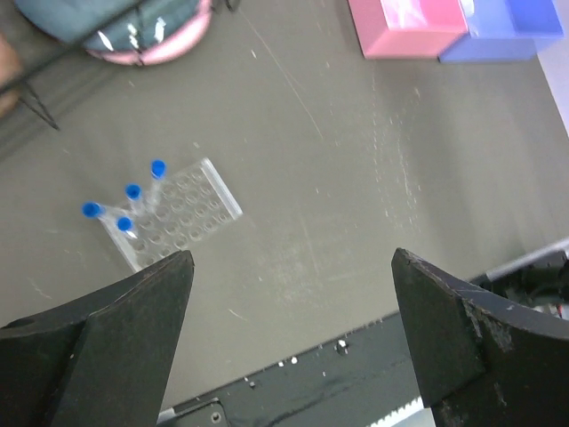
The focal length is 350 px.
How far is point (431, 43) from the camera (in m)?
0.541
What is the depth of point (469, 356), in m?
0.084
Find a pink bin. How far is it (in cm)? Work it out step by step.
Pixel: (396, 28)
Edge pixels: (356, 29), (467, 29)
Size in the image = 467 − 356 = 111 px
True size ≈ 16.7 cm
Distance from the camera = focal length × true size / size in the image = 350 × 16.7 / 111 = 52.7 cm
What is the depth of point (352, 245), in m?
0.479
